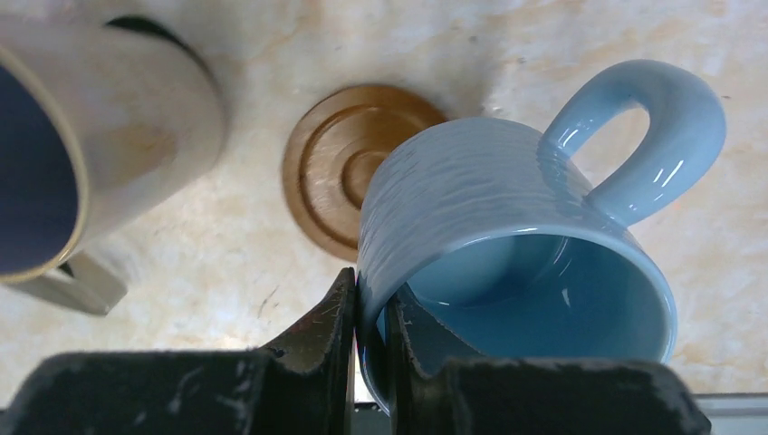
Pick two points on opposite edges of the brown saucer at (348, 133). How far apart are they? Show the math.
Physical span: about 10.0 cm
Edge pixels: (302, 228), (394, 88)
Span in pixels = sqrt((394 - 302)^2 + (228 - 88)^2) = 168 px
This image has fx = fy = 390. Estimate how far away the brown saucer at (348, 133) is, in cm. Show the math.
Depth = focal length * physical span / span in pixels = 390 * 10.0 / 168 = 23.2 cm
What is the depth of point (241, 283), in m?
0.270
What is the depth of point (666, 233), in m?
0.252
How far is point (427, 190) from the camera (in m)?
0.125
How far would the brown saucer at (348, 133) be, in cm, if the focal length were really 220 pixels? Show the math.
Depth = focal length * physical span / span in pixels = 220 * 10.0 / 168 = 13.1 cm
